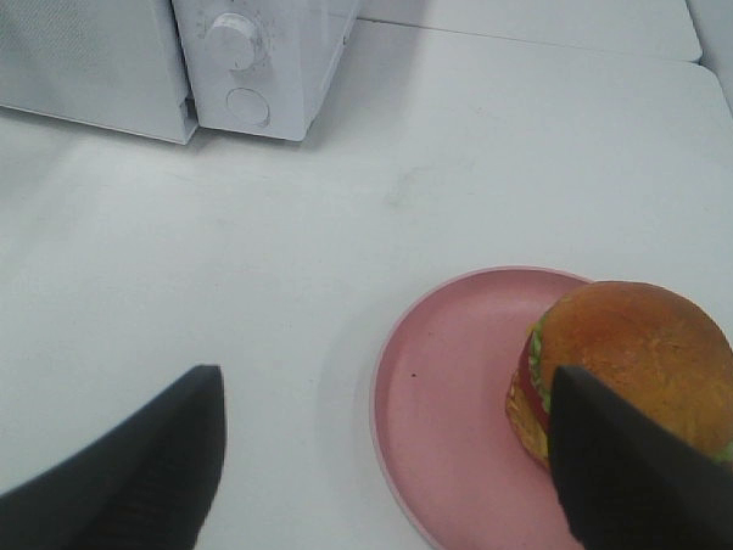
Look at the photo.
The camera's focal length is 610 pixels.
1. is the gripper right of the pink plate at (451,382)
no
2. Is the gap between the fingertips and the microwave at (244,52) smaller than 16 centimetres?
no
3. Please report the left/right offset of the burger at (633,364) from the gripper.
12.4 centimetres right
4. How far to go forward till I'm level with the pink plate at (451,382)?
about 23.1 centimetres
